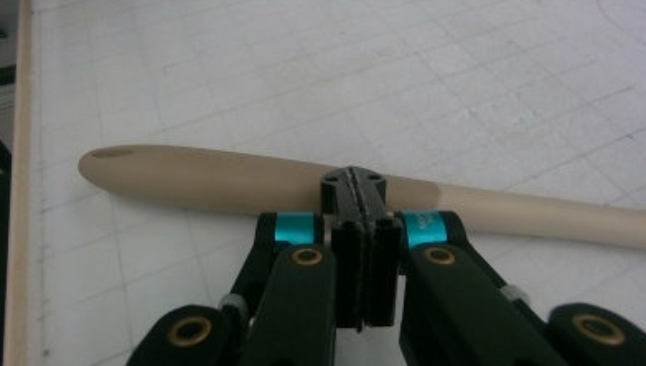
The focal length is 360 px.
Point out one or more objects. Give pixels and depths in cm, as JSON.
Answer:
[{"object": "spatula handle", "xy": [210, 182], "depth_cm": 10.1}]

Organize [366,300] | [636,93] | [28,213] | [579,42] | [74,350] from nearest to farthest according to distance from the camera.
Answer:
[366,300], [74,350], [28,213], [636,93], [579,42]

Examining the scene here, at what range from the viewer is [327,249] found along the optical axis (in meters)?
0.067

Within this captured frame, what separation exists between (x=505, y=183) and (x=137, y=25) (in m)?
0.191

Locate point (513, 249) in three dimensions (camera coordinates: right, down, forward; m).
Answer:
(0.060, 0.021, 0.115)

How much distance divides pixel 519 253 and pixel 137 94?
0.531ft

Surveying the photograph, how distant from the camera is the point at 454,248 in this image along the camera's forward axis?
0.224 feet

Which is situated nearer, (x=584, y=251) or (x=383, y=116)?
(x=584, y=251)

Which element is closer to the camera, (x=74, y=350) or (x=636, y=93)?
(x=74, y=350)

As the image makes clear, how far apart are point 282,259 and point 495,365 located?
0.119 feet

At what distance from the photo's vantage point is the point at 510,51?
173mm

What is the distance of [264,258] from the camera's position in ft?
0.237

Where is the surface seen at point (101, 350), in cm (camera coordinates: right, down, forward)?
(-6.2, 4.7, 9.8)

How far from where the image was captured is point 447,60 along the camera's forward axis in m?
0.169

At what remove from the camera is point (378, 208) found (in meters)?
0.076

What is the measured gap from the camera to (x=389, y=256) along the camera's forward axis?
0.073 meters

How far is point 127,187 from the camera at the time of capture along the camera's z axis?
0.103 metres
